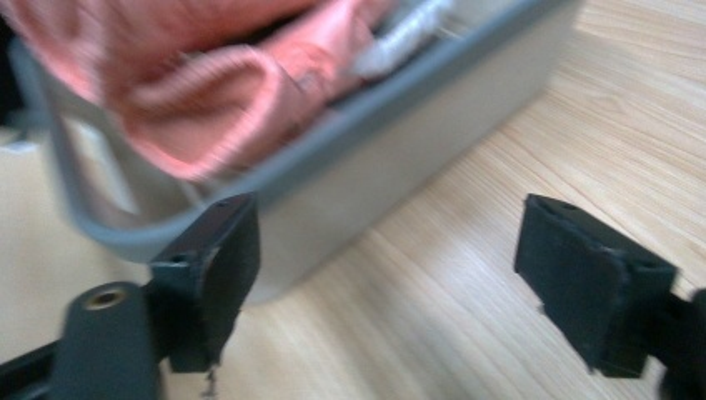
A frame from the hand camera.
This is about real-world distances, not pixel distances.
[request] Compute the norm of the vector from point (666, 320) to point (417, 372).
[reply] 0.11 m.
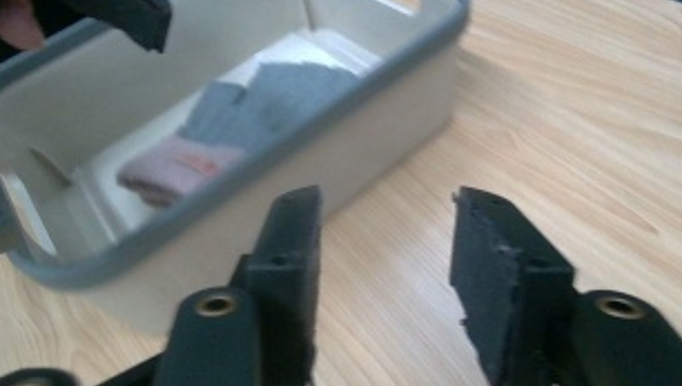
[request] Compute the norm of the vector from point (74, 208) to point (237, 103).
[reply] 0.13 m.
